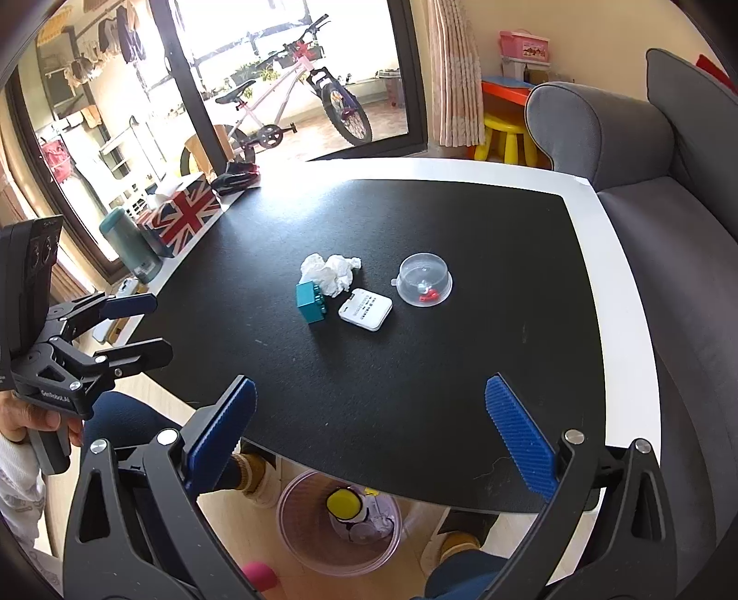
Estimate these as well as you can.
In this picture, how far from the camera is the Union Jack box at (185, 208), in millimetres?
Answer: 460 mm
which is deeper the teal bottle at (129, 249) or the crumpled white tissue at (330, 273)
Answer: the teal bottle
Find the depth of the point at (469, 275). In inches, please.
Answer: 11.9 in
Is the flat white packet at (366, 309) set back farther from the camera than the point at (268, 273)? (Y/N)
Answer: N
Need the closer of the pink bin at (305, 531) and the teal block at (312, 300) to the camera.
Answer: the teal block
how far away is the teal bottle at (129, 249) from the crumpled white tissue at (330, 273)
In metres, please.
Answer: 0.413 m
